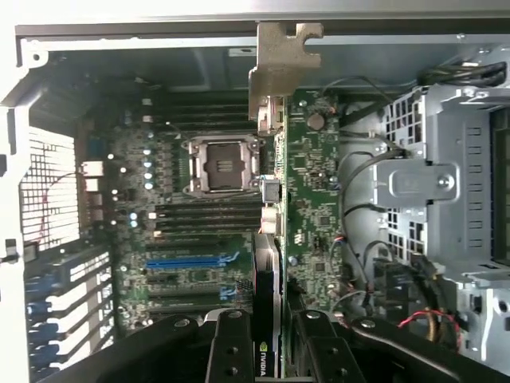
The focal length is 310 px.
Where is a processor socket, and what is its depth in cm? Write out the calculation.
Position in the image: (224, 161)
Edge pixels: (190, 165), (258, 165)
Apparent span = 258 − 190 = 68 px
Actual span ≈ 8.3 cm
Distance = focal length × actual span / apparent span = 310 × 8.3 / 68 = 37.8 cm
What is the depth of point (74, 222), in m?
0.338
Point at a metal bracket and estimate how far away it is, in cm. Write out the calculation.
Position in the image: (406, 183)
Edge pixels: (375, 184), (457, 181)
Apparent span = √((457 − 375)² + (184 − 181)²) = 82 px
Actual span ≈ 8.4 cm
Distance = focal length × actual span / apparent span = 310 × 8.4 / 82 = 31.8 cm
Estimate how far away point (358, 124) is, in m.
0.408
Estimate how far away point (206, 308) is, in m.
0.390
